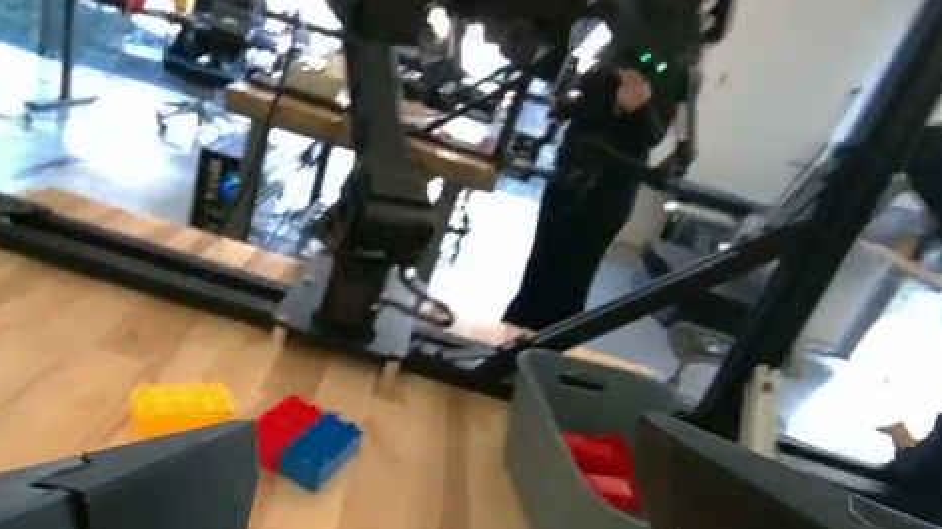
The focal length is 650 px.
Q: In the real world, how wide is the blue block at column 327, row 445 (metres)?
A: I'd estimate 0.034 m.
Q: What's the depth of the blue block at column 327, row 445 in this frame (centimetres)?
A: The camera is 44.0 cm from the blue block at column 327, row 445.
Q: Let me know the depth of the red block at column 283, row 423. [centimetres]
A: 44.4 cm, roughly.
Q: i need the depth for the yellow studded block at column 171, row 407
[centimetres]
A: About 43.1 cm.
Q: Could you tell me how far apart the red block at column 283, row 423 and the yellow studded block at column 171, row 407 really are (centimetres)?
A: 7.5 cm or so.
